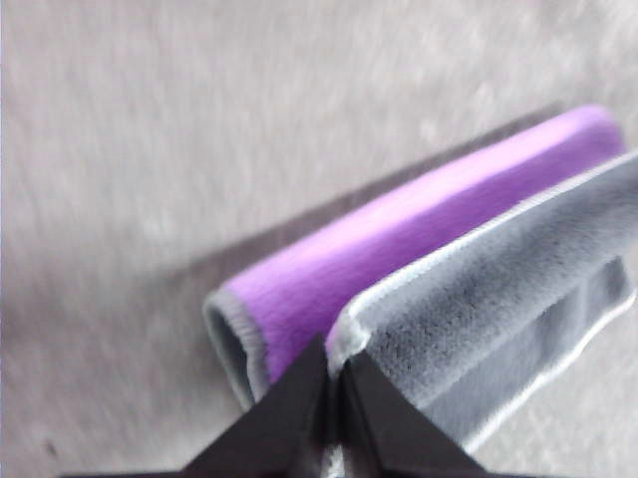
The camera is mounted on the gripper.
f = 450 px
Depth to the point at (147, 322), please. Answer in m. 0.139 m
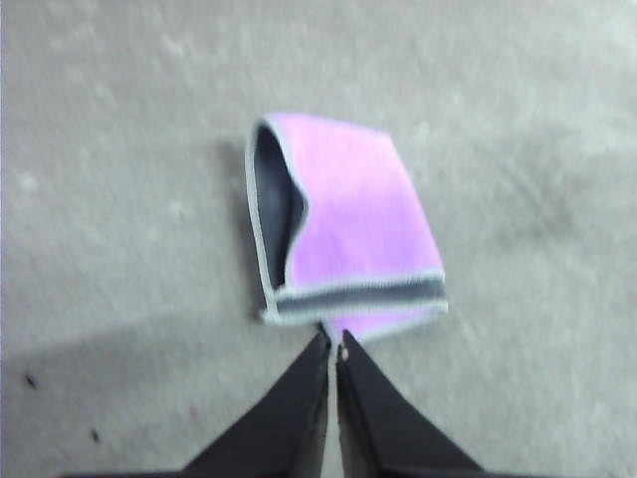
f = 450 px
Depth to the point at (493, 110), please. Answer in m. 0.466 m
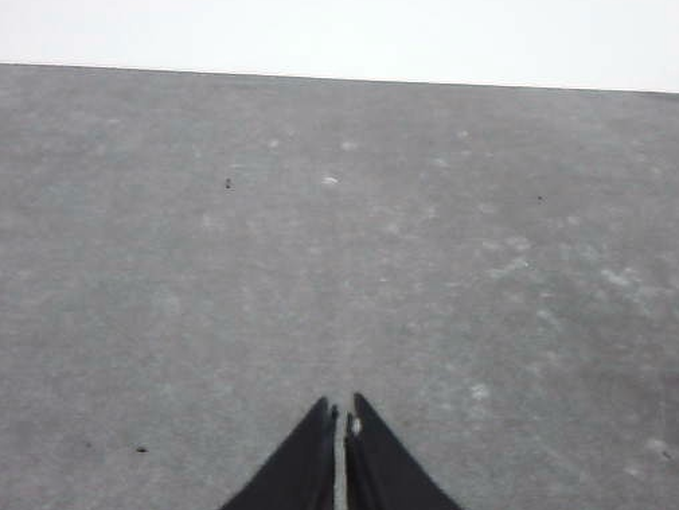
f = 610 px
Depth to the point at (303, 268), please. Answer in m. 0.369 m
